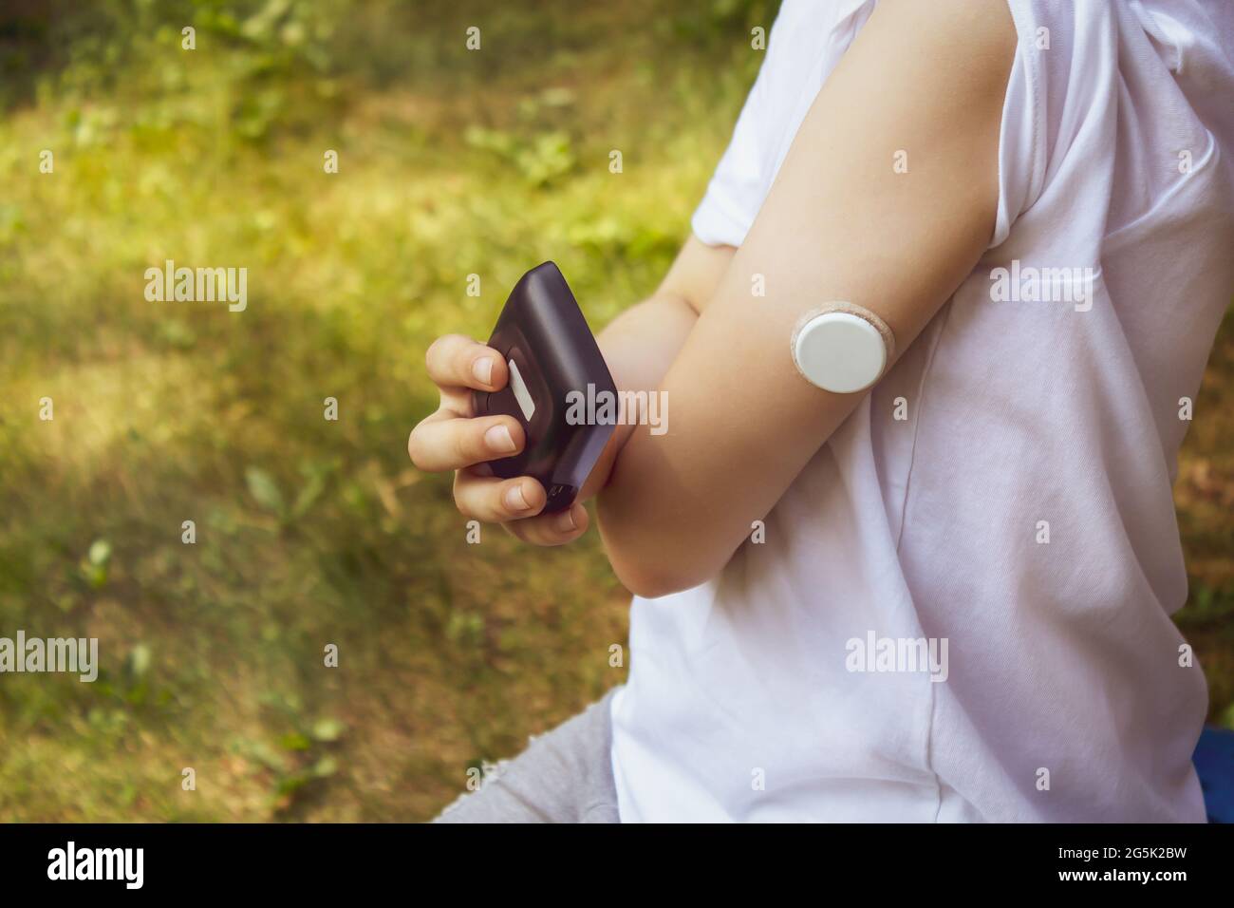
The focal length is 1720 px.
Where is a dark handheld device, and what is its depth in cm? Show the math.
Location: (551, 386)
Edges: (538, 267), (563, 509)
Apparent size = √((563 − 538)² + (509 − 267)²) = 243 px
Real size ≈ 8.7 cm
Distance = focal length × real size ÷ apparent size = 1720 × 8.7 ÷ 243 = 61.6 cm
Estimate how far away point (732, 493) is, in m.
0.638
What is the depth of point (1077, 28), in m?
0.594
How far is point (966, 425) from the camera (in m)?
0.638
